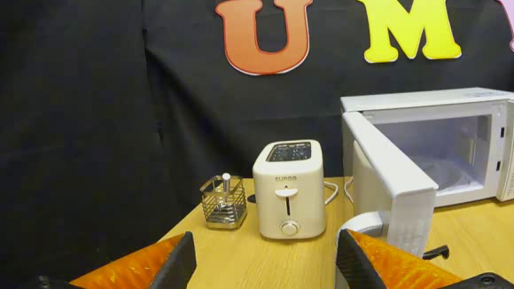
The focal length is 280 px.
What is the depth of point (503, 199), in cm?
40.9
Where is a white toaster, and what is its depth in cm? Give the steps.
Position in the image: (290, 161)
Edges: (254, 191), (321, 188)
Size in pixels = √((321 − 254)² + (191 − 188)²) = 67 px
Physical size ≈ 11.0 cm
Distance = focal length × physical size ÷ size in pixels = 280 × 11.0 ÷ 67 = 46.0 cm
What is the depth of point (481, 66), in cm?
74.3
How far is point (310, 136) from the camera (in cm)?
85.7
